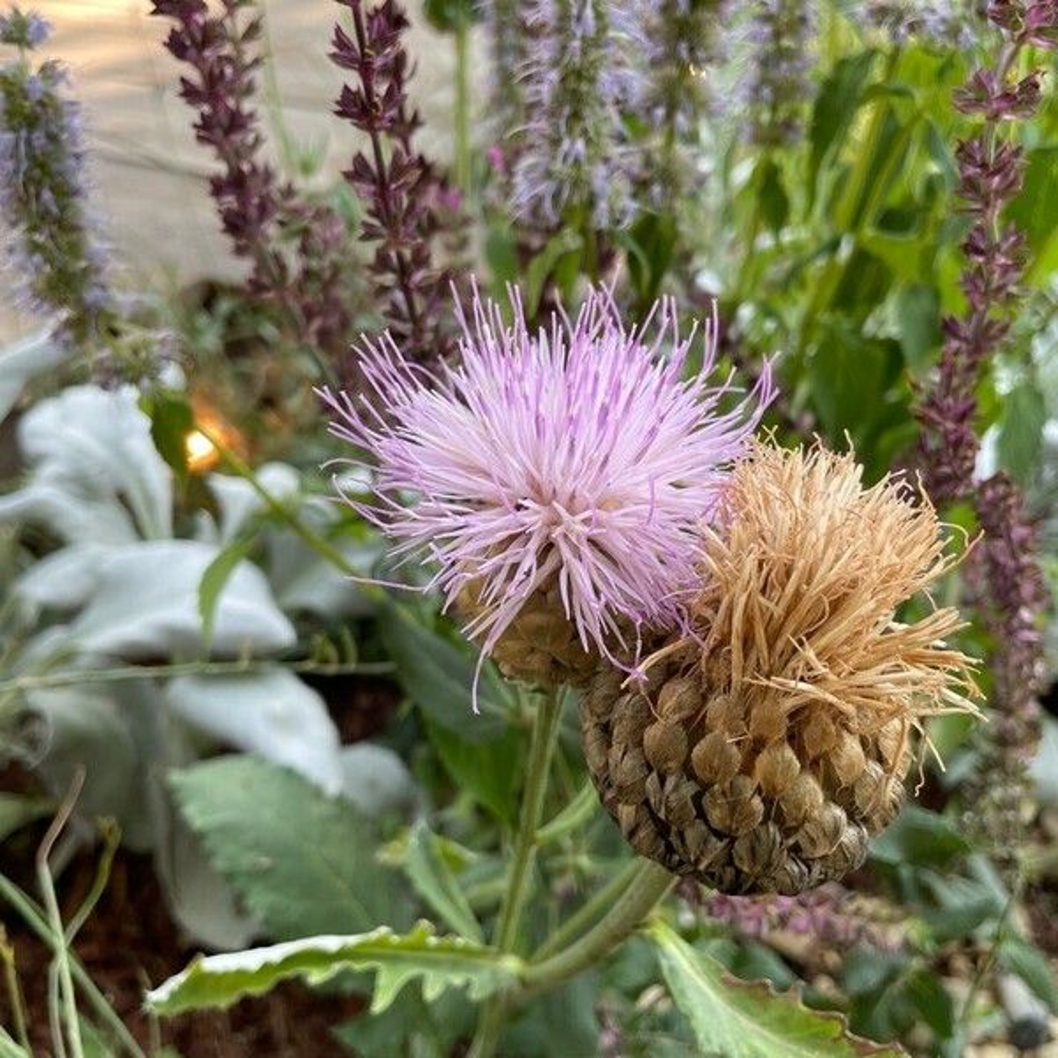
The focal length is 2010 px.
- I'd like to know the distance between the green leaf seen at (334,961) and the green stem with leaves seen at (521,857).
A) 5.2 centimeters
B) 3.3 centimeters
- B
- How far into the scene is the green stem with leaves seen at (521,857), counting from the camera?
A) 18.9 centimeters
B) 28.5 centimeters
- B
